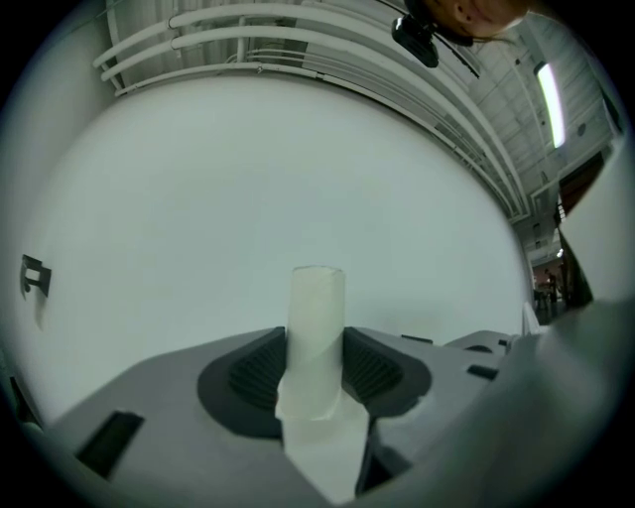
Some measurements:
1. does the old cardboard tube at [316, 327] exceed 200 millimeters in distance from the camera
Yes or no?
No.
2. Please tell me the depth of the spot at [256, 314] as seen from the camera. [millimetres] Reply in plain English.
Its depth is about 243 millimeters.
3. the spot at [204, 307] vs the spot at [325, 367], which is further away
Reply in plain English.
The spot at [204, 307], it's more distant.
